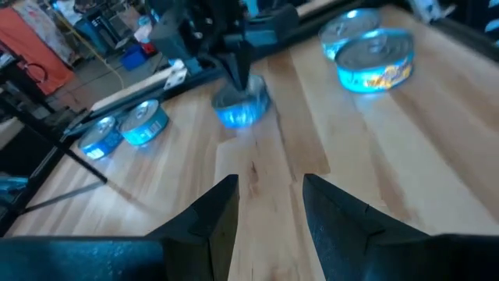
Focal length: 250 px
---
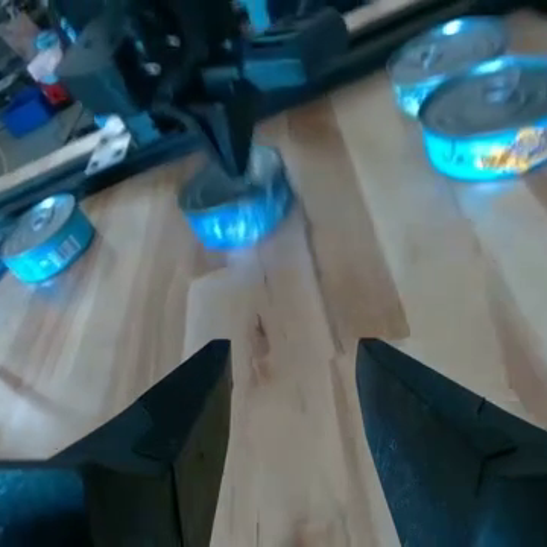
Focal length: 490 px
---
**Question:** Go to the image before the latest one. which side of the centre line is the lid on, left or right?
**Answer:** right

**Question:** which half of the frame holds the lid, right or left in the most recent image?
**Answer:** right

